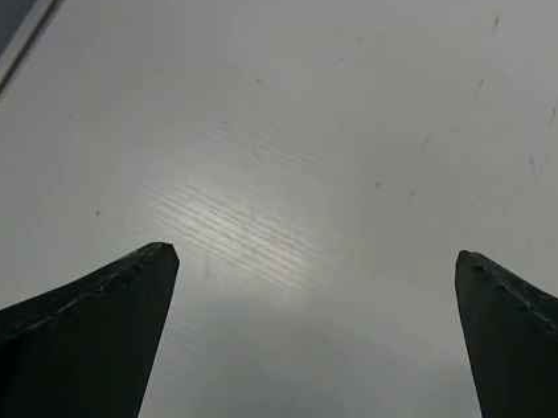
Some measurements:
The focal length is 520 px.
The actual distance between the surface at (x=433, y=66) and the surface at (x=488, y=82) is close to 0.05 m.
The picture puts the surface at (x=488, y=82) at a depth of 0.39 m.
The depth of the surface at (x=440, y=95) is 0.39 m.
